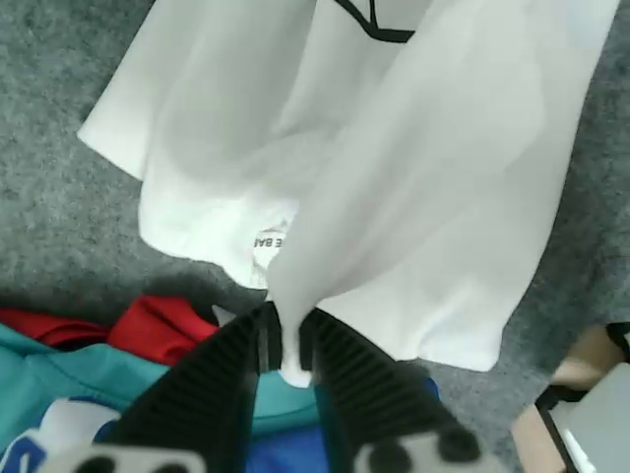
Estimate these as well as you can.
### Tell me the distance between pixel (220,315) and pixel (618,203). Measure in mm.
The distance is about 185 mm.

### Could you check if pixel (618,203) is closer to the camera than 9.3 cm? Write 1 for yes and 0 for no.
0

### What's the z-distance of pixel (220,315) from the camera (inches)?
I'd estimate 8.1 in.

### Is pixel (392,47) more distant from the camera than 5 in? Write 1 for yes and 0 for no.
1

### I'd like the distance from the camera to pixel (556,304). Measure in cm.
Depth: 21.6 cm.

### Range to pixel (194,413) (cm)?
I'd estimate 8.7 cm.

